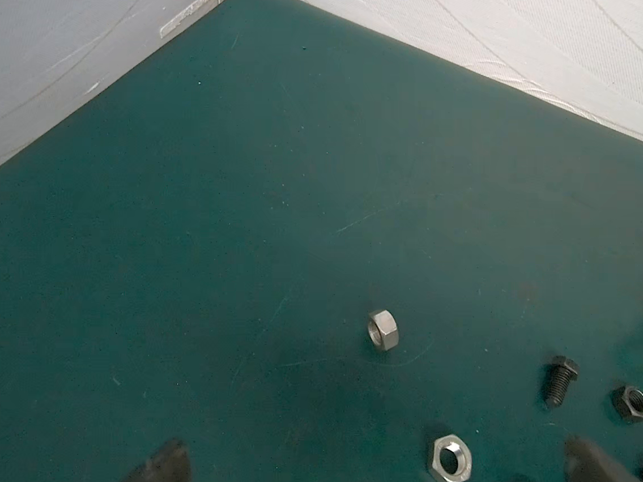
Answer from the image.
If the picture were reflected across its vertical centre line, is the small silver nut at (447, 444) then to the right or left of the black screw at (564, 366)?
Right
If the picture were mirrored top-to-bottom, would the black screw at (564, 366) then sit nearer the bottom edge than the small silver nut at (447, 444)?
Yes
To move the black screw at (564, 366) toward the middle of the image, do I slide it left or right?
Left
